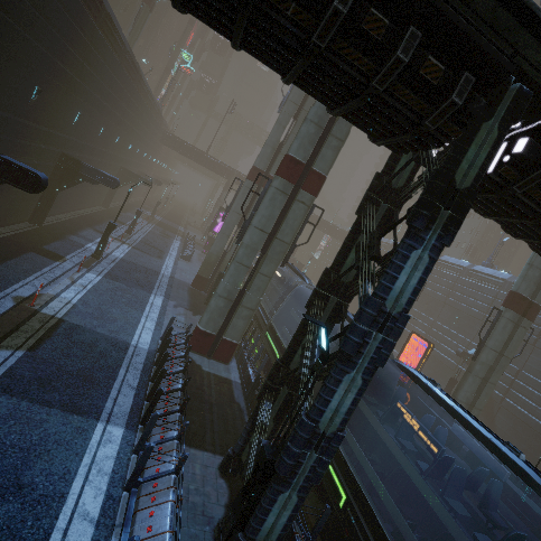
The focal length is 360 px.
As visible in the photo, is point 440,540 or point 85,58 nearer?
point 440,540

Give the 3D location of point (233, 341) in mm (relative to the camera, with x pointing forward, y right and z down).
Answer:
(17510, -1706, 3324)

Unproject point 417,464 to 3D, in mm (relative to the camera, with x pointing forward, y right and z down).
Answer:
(8868, 3643, 4747)

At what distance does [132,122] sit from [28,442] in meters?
33.4

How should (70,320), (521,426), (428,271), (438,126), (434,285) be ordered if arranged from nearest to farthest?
1. (438,126)
2. (428,271)
3. (70,320)
4. (521,426)
5. (434,285)

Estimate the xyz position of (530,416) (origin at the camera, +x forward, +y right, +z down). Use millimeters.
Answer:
(28589, 21278, 11818)

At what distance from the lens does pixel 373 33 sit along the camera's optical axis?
5.83 meters

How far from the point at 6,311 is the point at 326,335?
467 inches

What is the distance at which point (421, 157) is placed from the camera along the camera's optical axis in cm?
805

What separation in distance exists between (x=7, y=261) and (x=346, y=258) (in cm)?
1563

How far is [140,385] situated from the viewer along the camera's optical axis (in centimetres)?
1292

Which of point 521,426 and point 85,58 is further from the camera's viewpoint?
point 521,426

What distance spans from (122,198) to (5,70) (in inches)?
1576

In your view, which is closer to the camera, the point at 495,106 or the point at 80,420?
the point at 495,106

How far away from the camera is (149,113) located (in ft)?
133

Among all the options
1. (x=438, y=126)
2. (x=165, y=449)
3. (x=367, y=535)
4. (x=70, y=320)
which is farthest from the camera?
(x=70, y=320)

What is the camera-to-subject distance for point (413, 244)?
24.0 feet

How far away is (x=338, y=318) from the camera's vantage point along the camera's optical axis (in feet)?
33.1

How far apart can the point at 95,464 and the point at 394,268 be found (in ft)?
27.6

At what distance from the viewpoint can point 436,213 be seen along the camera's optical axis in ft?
23.8

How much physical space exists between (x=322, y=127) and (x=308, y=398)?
12.2 m

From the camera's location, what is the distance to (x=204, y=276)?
2717cm

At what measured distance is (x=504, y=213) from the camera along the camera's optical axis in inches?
352
